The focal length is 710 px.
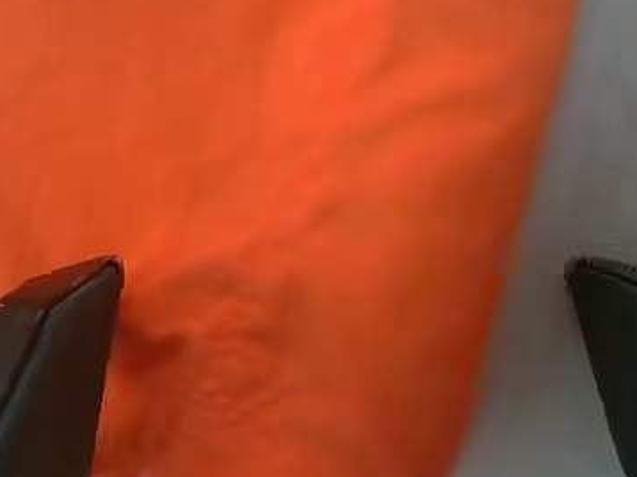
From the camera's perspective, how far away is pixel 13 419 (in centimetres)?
6.5

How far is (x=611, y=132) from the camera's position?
100mm

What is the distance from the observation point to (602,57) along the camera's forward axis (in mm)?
98

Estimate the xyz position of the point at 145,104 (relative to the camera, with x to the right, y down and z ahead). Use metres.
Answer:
(-0.024, -0.019, 0.098)

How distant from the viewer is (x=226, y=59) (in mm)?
95

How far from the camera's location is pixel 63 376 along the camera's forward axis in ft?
0.254

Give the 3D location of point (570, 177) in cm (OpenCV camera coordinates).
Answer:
(3.6, -0.9, 10.2)

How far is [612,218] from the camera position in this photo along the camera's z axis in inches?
4.03

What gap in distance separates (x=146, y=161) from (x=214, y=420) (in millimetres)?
39

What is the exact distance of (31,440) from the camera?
6.9cm

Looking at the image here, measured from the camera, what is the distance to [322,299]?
9.2 centimetres

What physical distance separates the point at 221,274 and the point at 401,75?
0.036 meters

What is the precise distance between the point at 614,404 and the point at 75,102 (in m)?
0.084

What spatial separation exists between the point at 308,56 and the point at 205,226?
0.027 metres

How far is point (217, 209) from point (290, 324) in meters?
0.019

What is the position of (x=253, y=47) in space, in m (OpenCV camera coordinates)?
(-0.009, -0.026, 0.094)

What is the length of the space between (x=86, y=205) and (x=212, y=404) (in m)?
0.034

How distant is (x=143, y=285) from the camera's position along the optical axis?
0.101m
